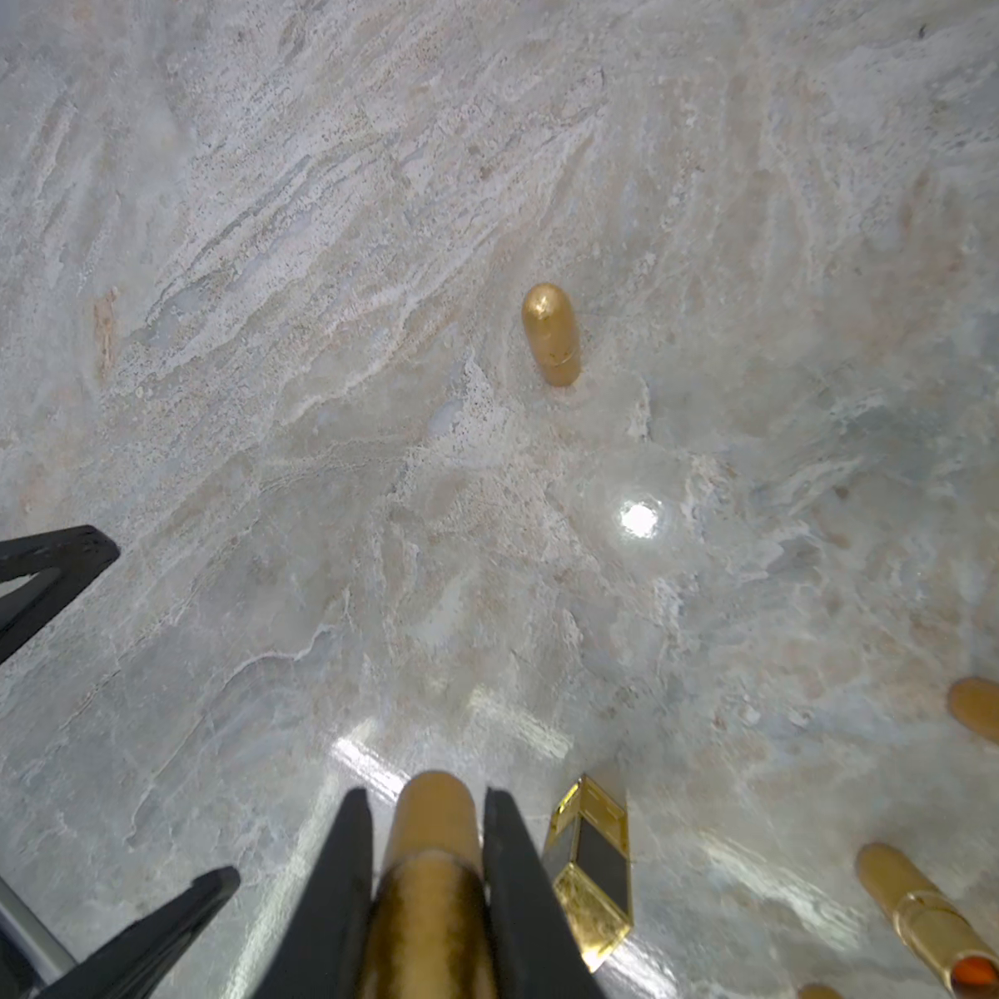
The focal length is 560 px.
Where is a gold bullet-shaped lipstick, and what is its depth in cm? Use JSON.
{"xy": [934, 931], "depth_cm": 16.4}
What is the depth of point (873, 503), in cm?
21.8
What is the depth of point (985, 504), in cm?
20.7
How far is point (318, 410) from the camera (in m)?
0.296
